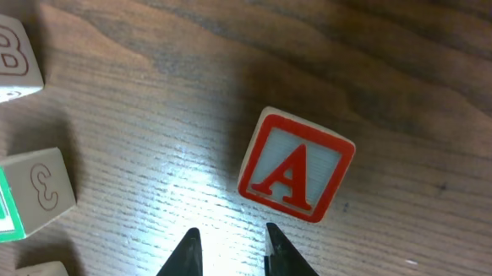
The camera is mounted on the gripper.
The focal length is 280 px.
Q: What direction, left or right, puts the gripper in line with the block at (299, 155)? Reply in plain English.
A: The block at (299, 155) lies to the gripper's right.
